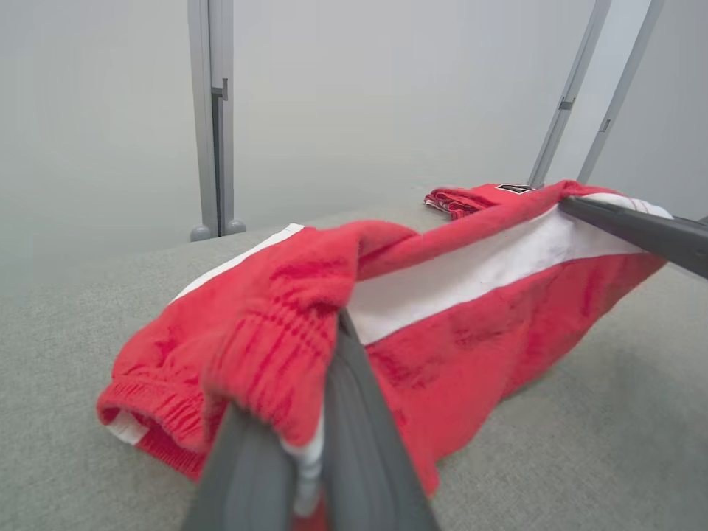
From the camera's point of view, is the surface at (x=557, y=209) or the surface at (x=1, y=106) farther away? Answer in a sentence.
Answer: It would be the surface at (x=1, y=106).
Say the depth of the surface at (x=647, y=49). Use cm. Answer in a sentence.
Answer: Its depth is about 109.8 cm.
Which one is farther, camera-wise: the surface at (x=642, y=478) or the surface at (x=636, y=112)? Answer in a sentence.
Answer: I'd go with the surface at (x=636, y=112).
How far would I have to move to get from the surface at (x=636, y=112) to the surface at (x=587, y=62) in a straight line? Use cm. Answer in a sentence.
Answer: I'd say 21.6 cm.
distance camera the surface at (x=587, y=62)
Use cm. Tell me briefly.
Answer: Around 117.4 cm.
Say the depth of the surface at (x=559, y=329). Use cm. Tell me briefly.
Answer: 25.4 cm.
